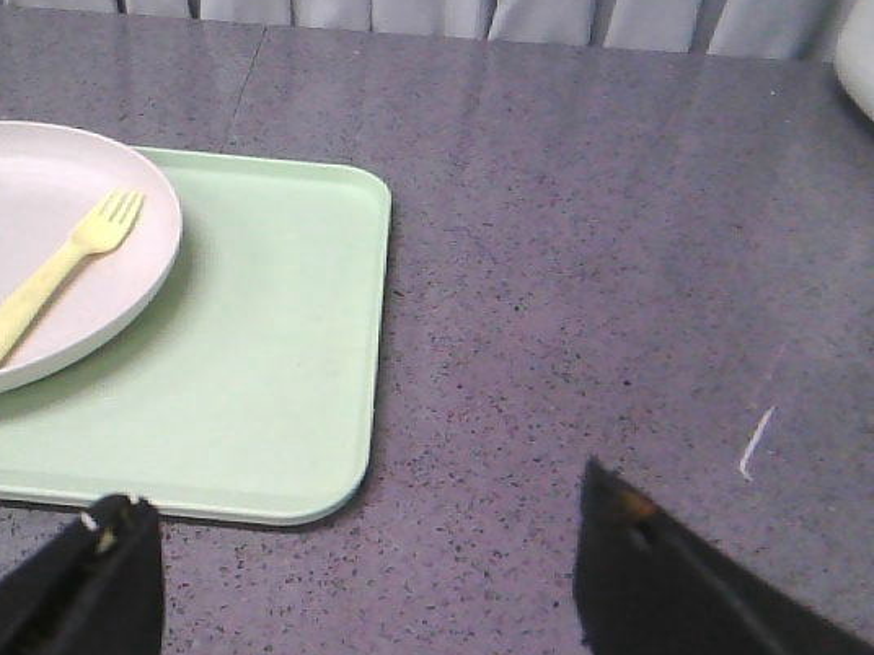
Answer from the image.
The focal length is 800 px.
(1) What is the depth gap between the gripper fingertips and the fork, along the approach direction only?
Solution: 34.8 cm
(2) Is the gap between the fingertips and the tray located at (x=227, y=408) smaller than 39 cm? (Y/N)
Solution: Y
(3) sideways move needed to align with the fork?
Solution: 14.4 cm left
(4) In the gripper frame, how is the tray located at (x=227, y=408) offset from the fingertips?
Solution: 5.9 cm left, 9.3 cm down and 23.0 cm forward
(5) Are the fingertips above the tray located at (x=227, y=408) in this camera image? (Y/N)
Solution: N
